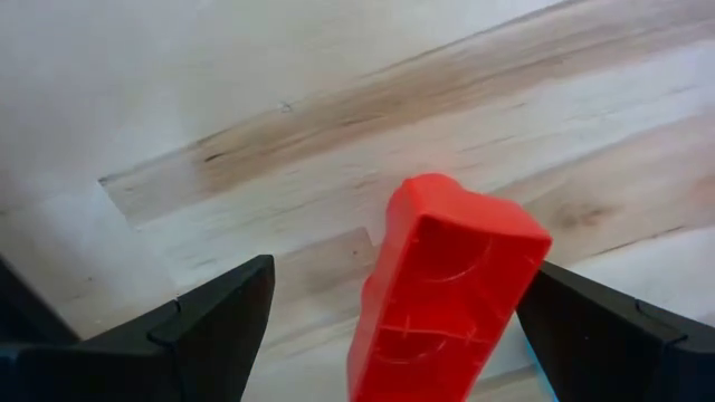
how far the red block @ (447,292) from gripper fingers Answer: 2.9 cm
